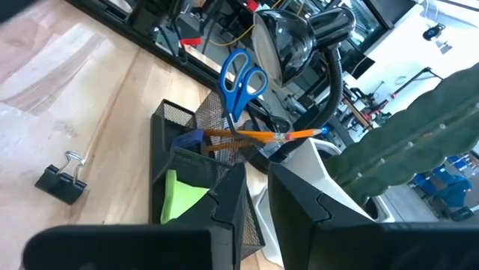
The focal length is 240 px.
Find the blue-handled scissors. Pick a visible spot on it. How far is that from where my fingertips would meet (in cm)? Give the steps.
Where the fingertips would meet: at (261, 174), depth ≈ 10.9 cm
Blue-handled scissors: at (236, 96), depth ≈ 34.9 cm
Forward = object depth − fingertip depth = 34.9 − 10.9 = 24.0 cm
Right of the fingertips ≈ -1.2 cm
Down from the fingertips ≈ -7.1 cm
Distance = √(forward² + right² + down²) = √(24.0² + (-1.2)² + (-7.1)²) = 25.1 cm
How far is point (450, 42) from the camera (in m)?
3.785
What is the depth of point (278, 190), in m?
0.089
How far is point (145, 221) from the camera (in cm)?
24.0
